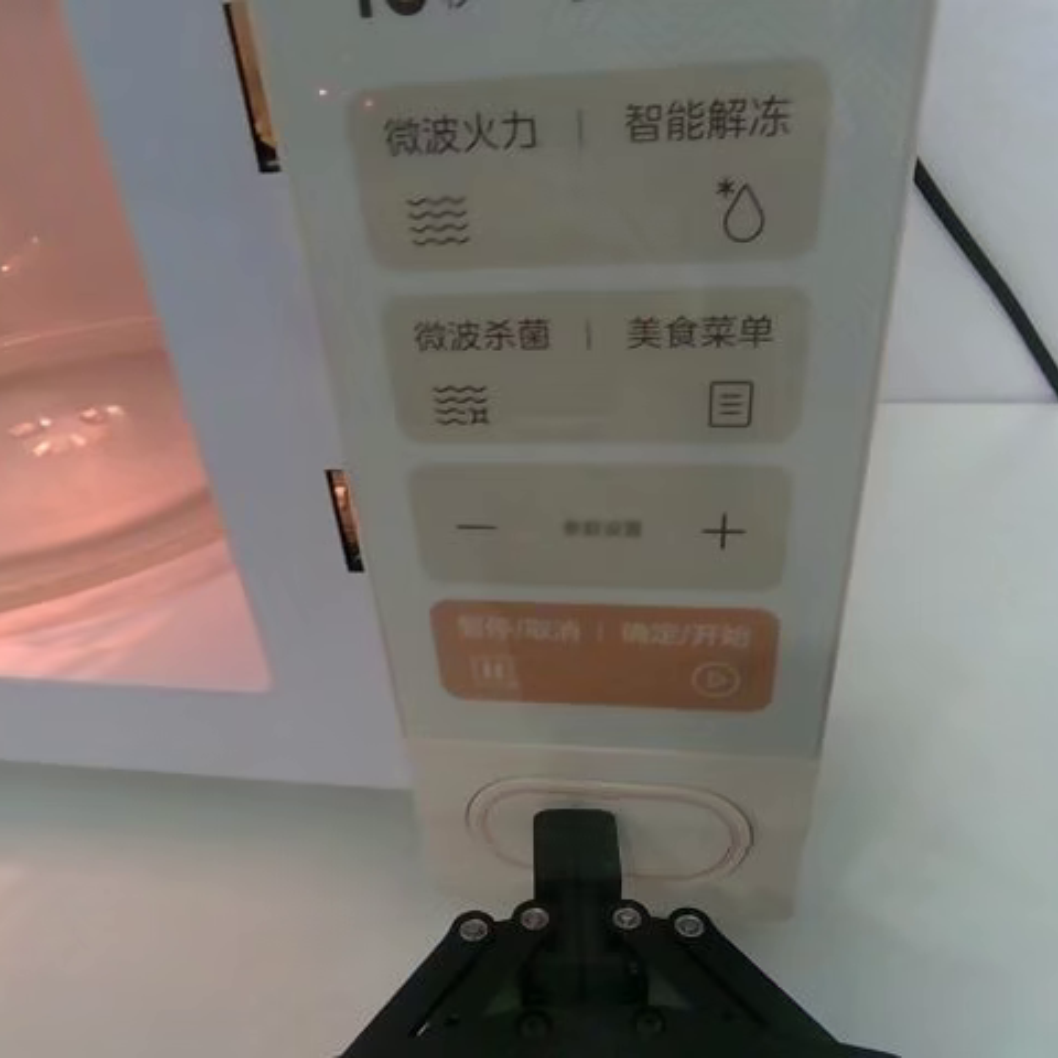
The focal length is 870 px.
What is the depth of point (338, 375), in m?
0.129
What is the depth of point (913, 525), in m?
0.339
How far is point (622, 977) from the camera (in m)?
0.140
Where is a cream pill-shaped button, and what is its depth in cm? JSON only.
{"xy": [675, 821], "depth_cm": 17.2}
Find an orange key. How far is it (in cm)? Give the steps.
Location: (600, 657)
Opposite edges: (436, 648), (779, 662)
Size in pixels = √((779 - 436)² + (662 - 648)²) = 343 px
Actual size ≈ 6.0 cm
Depth = focal length × actual size / size in pixels = 870 × 6.0 / 343 = 15.2 cm
